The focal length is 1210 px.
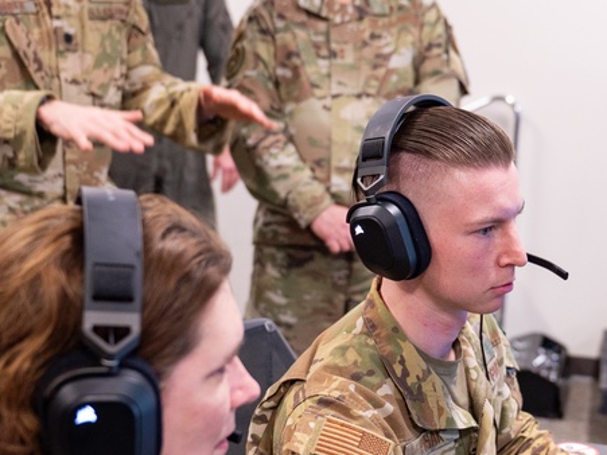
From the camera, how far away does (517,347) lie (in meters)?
4.15

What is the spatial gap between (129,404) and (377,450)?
508 millimetres

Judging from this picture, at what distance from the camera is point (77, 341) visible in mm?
885

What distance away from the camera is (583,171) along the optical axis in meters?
4.21

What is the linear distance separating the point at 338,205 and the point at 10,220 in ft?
2.67

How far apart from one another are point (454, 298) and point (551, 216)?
9.51 ft

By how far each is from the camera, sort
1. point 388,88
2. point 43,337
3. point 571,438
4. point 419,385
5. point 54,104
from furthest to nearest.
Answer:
point 571,438
point 388,88
point 54,104
point 419,385
point 43,337

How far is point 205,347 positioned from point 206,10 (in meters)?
3.21

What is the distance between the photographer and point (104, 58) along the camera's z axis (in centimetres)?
265

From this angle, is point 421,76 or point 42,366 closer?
point 42,366

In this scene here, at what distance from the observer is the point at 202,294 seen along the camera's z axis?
0.94 meters

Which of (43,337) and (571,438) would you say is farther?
(571,438)

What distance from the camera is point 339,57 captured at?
311 cm

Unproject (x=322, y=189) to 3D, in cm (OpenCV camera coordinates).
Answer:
(5, -9, 299)

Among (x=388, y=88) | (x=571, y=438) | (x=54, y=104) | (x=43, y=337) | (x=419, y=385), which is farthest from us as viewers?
(x=571, y=438)

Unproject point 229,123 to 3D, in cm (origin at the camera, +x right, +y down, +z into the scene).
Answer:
(-15, -22, 260)

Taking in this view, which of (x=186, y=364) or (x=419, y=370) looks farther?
(x=419, y=370)

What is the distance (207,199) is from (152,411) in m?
3.26

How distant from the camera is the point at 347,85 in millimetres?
3101

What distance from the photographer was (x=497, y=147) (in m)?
1.49

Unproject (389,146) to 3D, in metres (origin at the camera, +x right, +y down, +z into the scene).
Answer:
(0.10, -0.10, 1.45)

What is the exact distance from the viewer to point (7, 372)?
34.5 inches

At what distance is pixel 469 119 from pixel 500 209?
0.13m
